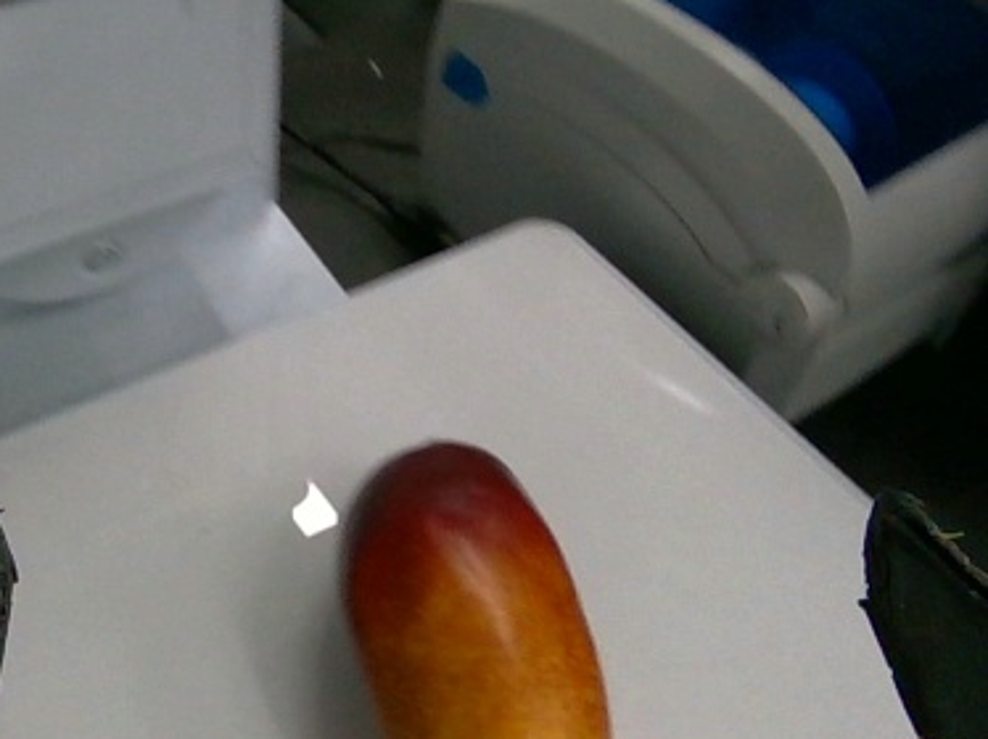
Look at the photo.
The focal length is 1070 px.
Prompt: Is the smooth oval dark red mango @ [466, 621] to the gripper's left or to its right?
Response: right

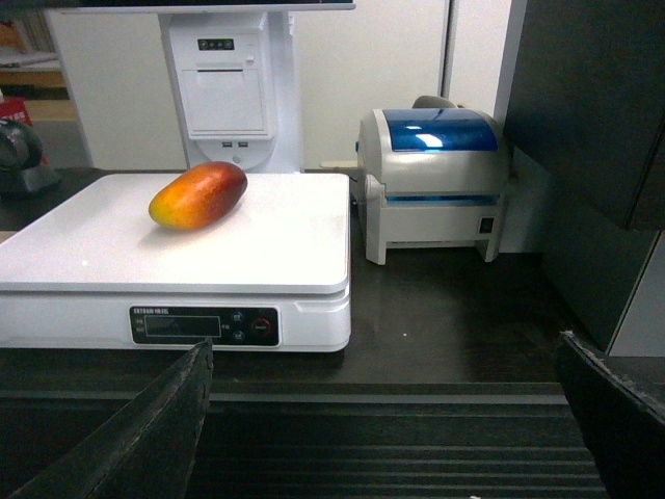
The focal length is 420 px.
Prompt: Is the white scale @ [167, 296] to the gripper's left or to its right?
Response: left

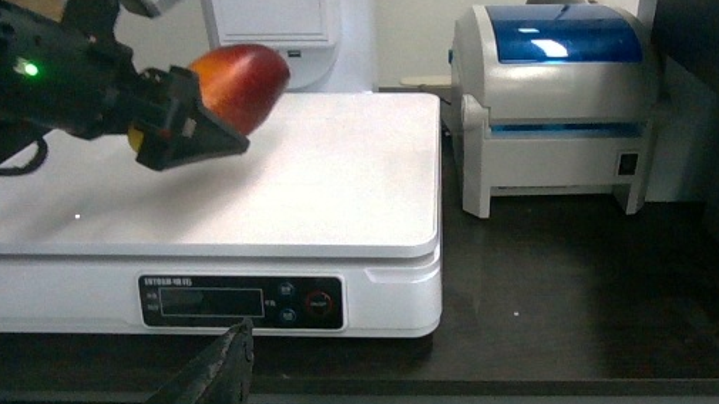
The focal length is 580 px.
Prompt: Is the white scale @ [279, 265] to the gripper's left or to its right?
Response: left

